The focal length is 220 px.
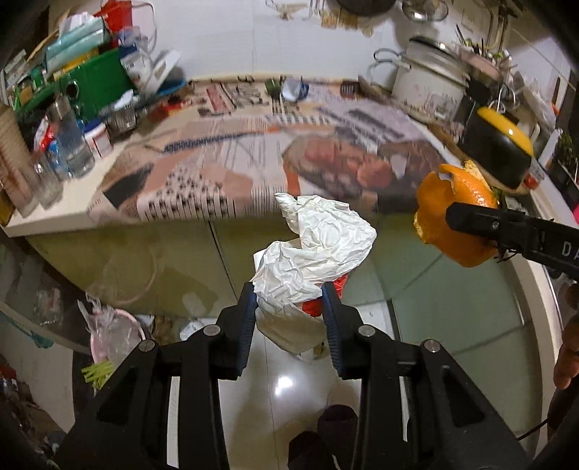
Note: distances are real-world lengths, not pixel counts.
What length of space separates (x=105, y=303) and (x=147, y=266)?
0.525 meters

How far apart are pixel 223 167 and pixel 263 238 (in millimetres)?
154

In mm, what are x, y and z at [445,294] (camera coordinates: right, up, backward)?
(525, -209, -598)

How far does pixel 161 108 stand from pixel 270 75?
0.369 metres

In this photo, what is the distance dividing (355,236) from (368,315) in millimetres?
984

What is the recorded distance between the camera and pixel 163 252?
41.4 centimetres

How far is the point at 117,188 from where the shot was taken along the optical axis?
29.7cm

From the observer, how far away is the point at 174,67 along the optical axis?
520 millimetres

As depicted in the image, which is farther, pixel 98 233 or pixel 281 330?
pixel 98 233

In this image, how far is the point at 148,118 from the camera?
409 mm

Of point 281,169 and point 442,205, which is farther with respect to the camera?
point 281,169

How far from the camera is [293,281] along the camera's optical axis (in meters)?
0.113

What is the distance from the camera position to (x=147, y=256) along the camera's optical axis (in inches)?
16.35

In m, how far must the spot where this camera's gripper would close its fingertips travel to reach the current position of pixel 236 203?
0.208

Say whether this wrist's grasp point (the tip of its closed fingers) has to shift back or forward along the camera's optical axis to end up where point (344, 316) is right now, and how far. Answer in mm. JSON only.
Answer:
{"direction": "back", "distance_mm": 45}

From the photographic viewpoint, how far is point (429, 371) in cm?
4.9

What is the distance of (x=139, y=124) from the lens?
0.395 metres

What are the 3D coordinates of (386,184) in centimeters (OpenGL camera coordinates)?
(16.3, 8.2, -34.5)

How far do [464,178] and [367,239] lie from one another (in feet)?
0.277

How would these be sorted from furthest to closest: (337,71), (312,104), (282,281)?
(337,71) → (312,104) → (282,281)

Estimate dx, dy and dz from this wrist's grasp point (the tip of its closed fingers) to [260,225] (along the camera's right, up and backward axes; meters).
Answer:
(-0.052, 0.048, -0.250)

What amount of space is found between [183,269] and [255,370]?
58.4 cm

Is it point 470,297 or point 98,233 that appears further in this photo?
point 470,297

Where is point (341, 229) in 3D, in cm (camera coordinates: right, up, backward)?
(3.1, 0.2, -13.1)

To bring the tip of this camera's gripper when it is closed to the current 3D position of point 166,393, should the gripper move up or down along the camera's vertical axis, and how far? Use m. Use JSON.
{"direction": "down", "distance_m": 0.020}

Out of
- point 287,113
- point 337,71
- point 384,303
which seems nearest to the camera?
point 287,113

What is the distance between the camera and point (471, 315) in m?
0.467
